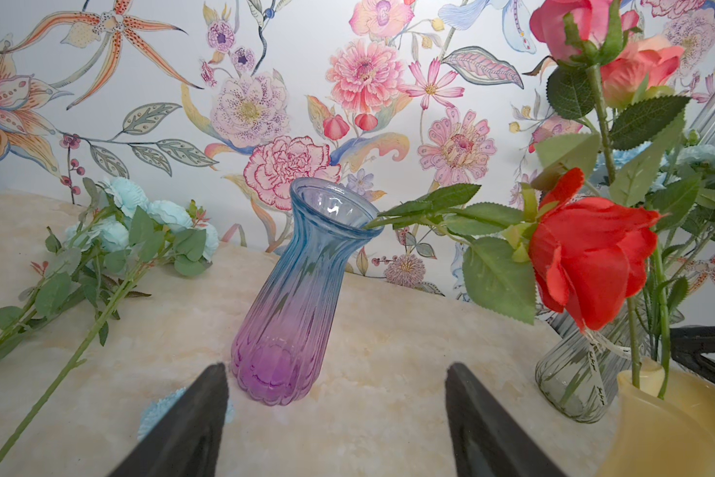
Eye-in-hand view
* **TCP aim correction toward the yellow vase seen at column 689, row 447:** 21.0 cm to the right; 12.3 cm down
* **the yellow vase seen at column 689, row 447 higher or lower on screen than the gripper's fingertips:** lower
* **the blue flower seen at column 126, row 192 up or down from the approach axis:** down
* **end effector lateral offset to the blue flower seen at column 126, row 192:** 26.7 cm to the left
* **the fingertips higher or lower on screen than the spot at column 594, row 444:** higher
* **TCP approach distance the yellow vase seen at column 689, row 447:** 4.8 cm
